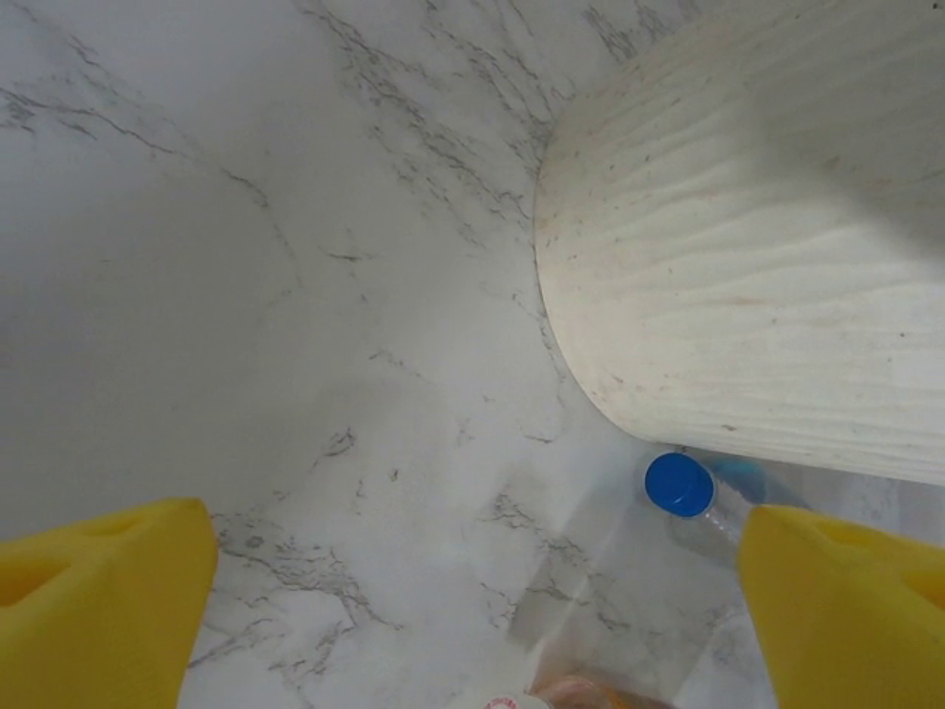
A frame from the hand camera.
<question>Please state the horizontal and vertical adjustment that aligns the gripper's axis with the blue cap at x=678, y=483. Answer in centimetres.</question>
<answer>The alignment correction needed for the blue cap at x=678, y=483 in the gripper's own frame is 10 centimetres to the right and 13 centimetres down.</answer>
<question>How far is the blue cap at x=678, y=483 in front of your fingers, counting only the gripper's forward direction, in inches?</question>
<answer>6 inches forward.</answer>
